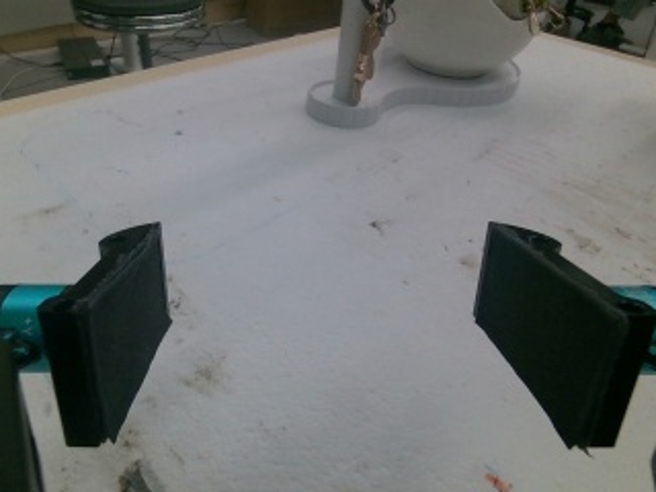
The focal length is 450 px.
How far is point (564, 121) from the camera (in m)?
0.38
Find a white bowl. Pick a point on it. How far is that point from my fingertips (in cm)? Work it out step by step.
Where the fingertips would meet: at (323, 271), depth: about 11.2 cm
White bowl: at (456, 35), depth: about 34.9 cm
Ahead = object depth - fingertip depth = 34.9 - 11.2 = 23.7 cm
Right of the fingertips: about 12.8 cm
Down from the fingertips: about -17.2 cm
Distance = sqrt(ahead^2 + right^2 + down^2) = sqrt(23.7^2 + 12.8^2 + (-17.2)^2) = 32.0 cm
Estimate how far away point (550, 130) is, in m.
0.36
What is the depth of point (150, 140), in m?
0.30
